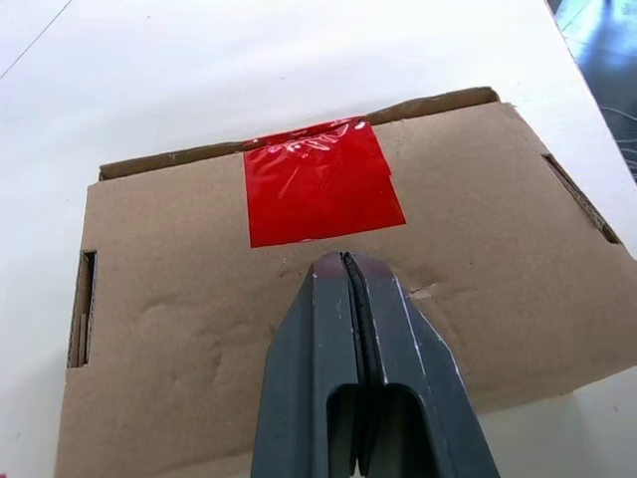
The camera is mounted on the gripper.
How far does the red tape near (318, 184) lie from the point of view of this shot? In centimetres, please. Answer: about 12.0 centimetres
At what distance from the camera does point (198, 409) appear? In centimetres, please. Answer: about 8.8 centimetres
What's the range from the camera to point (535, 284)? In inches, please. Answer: about 3.9 inches
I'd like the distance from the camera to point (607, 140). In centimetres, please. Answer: about 21.2 centimetres
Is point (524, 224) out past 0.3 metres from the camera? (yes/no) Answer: no
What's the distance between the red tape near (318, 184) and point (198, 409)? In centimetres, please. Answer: about 6.9 centimetres
